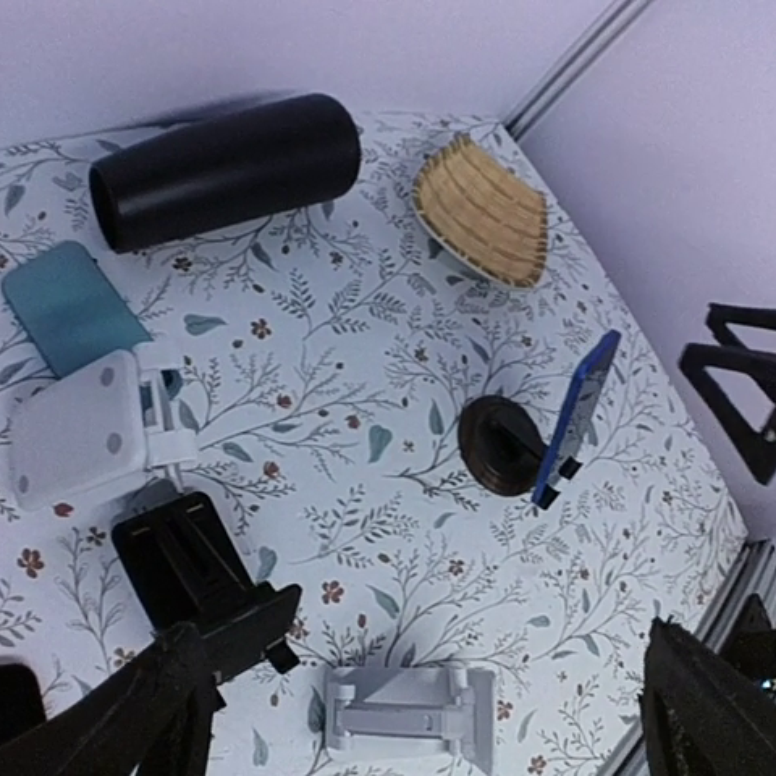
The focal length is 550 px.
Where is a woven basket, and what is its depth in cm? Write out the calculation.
Position in the image: (479, 209)
Opposite edges: (423, 166), (544, 261)
Apparent span = √((544 - 423)² + (261 - 166)²) = 154 px
Physical span ≈ 16.6 cm
Depth = focal length · physical span / apparent span = 550 · 16.6 / 154 = 59.3 cm
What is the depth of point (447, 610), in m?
0.39
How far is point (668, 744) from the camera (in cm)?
7.8
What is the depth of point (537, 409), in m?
0.53
